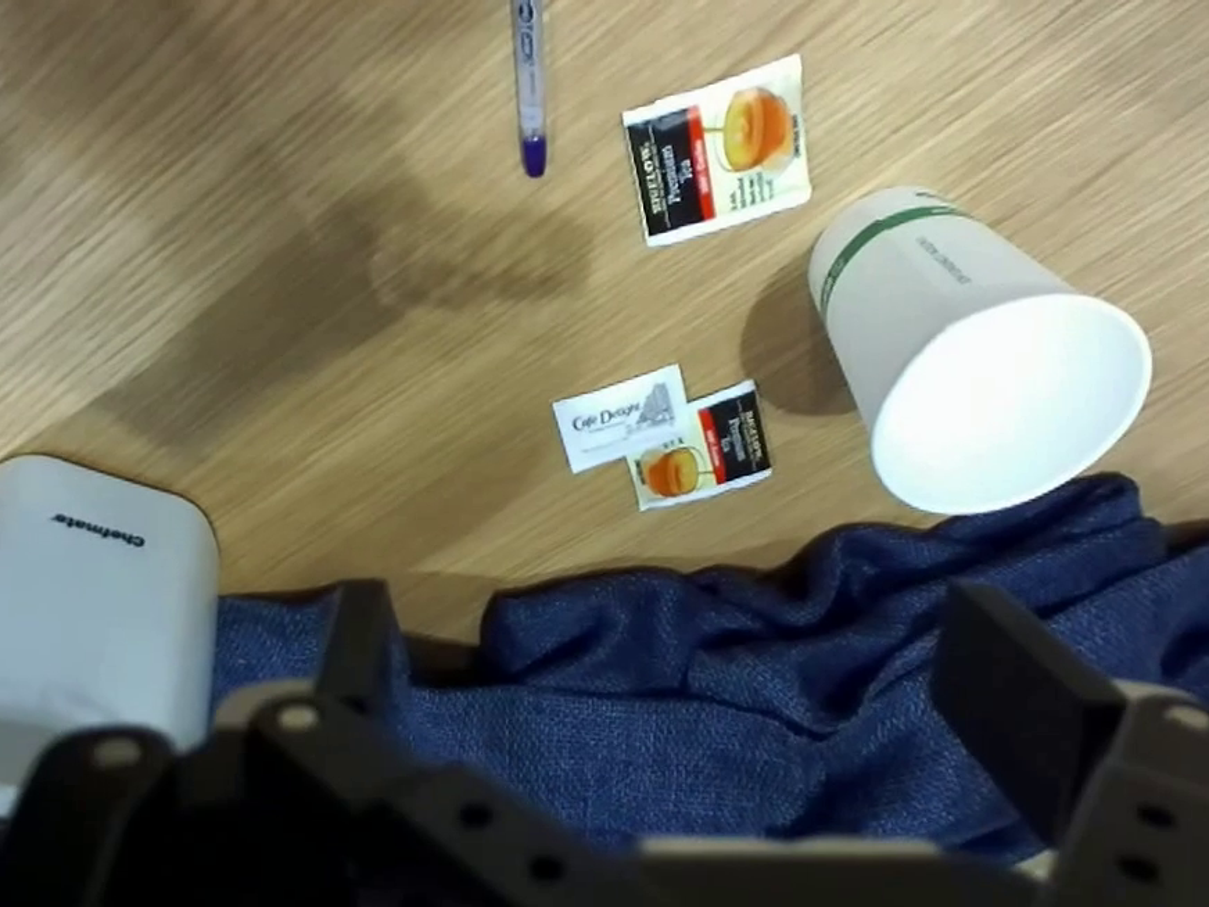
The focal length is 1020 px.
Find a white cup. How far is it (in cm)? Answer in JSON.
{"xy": [973, 347], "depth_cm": 31.6}
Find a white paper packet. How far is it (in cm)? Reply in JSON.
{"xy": [614, 422], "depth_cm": 44.8}
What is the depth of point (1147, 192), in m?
0.40
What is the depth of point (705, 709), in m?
0.52
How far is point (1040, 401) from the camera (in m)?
0.34
